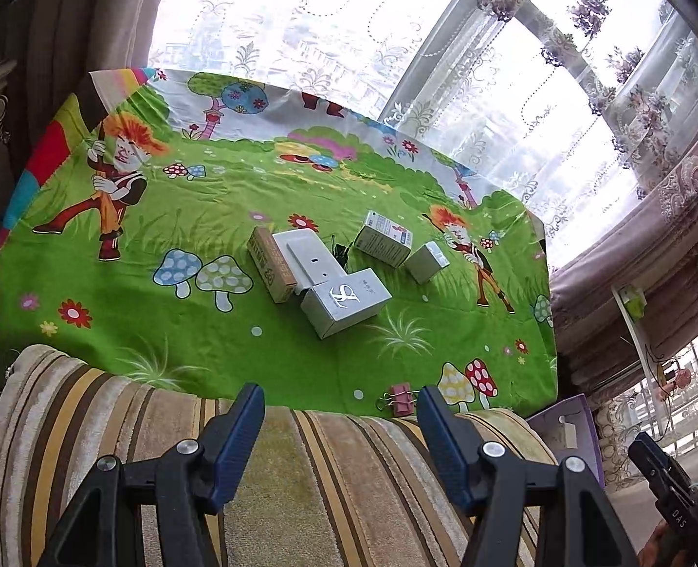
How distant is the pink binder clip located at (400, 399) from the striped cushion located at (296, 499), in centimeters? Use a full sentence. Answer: As the crow flies, the striped cushion located at (296, 499) to the pink binder clip located at (400, 399) is 16.2 centimeters.
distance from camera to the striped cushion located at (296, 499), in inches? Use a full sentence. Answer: From the lens, the striped cushion located at (296, 499) is about 4.8 inches away.
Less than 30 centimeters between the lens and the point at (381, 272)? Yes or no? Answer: no
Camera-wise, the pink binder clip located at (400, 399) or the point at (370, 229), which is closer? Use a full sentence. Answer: In the depth comparison of the pink binder clip located at (400, 399) and the point at (370, 229), the closer one is the pink binder clip located at (400, 399).
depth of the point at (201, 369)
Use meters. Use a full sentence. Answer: From the viewpoint of this photo, the point at (201, 369) is 0.219 meters away.
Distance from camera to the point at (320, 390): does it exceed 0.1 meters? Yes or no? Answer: yes
